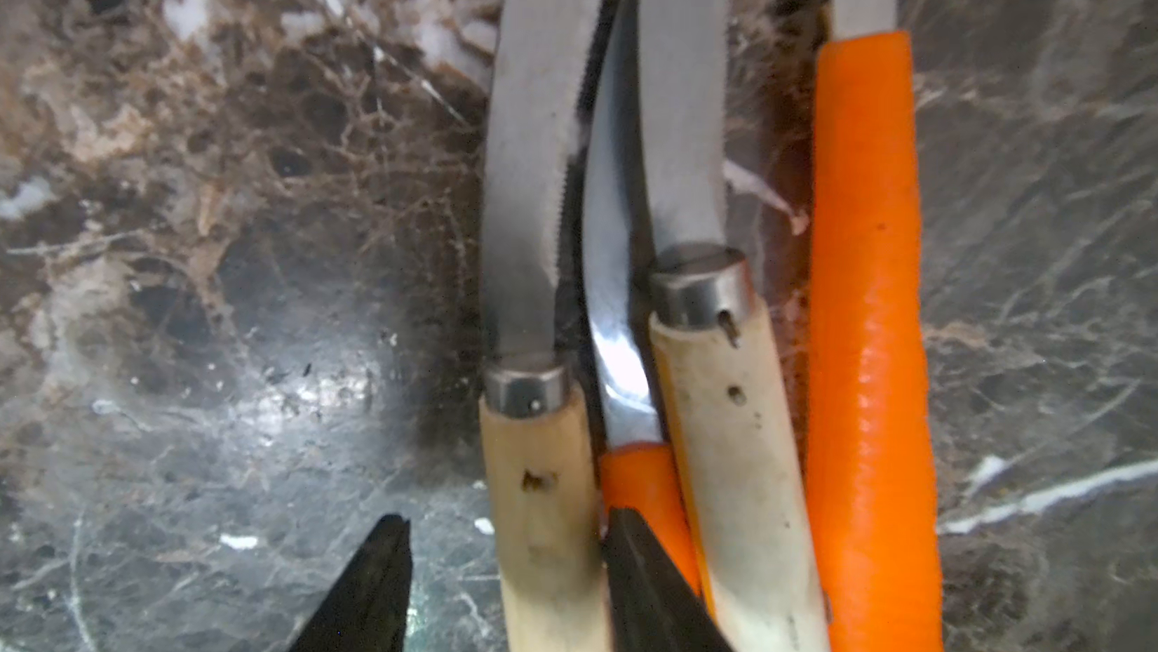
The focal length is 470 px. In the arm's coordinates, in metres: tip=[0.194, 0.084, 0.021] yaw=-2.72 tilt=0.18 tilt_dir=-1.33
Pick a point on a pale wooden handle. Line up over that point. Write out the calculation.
Pale wooden handle: at (536, 453)
Where the gripper would land: (512, 537)
Gap right in the image ≈ 0.004 m
Gap up in the image ≈ 0.022 m
Image right, in the arm's axes = (cos(yaw), sin(yaw)) = (cos(-2.72), sin(-2.72)) = (-0.912, -0.409)
Image up, in the arm's axes = (-sin(yaw), cos(yaw)) = (0.409, -0.912)
Move = gap right · image right + gap up · image up = 0.004 · (-0.912, -0.409) + 0.022 · (0.409, -0.912) = (0.005, -0.022) m
Target = tip + move = (0.194, 0.084) + (0.005, -0.022) = (0.199, 0.062) m
Length of the move = √(0.005² + (-0.022)²) = 0.023 m
Already lined up (within 0.02 m)? 0.023 ≥ 0.02, so no
